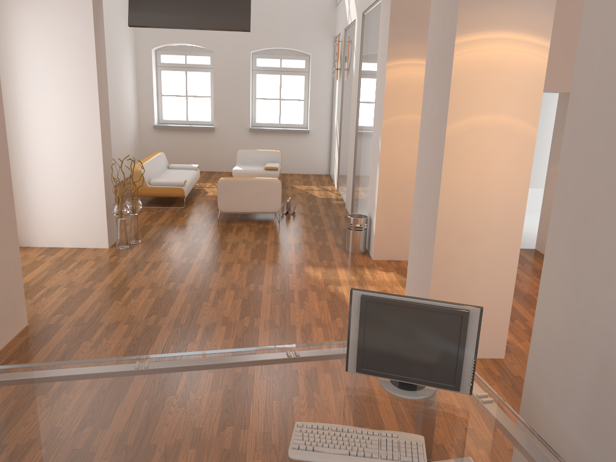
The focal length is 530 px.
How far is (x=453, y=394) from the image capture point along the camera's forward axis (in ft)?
7.27

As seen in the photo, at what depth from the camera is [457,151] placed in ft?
12.0

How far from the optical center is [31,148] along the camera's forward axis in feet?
19.8

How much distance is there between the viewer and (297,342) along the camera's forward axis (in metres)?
4.22

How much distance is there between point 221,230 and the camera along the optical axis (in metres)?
7.33

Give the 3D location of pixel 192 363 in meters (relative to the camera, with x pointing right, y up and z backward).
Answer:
(-0.51, -0.59, -2.38)

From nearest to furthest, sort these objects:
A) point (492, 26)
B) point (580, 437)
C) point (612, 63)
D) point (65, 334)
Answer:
point (612, 63), point (580, 437), point (492, 26), point (65, 334)

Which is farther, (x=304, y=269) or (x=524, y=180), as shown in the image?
(x=304, y=269)

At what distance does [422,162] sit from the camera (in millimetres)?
4190

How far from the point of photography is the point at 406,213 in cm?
618

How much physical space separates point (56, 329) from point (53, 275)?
4.35 feet

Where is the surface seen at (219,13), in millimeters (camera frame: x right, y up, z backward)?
(-1020, 2501, -6135)

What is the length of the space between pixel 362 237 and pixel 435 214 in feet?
8.77

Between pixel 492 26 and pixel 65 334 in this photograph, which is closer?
pixel 492 26

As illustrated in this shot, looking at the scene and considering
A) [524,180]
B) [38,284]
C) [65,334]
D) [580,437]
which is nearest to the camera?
[580,437]

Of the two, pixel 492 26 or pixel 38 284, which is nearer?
pixel 492 26

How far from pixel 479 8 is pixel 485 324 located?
7.27 feet

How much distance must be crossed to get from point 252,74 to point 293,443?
11.0 meters

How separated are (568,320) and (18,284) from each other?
392 centimetres

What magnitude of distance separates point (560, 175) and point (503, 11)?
178cm

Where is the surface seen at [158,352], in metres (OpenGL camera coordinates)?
(-1.12, -0.91, -3.99)

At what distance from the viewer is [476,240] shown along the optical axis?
3.83 meters

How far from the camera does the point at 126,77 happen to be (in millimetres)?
10768
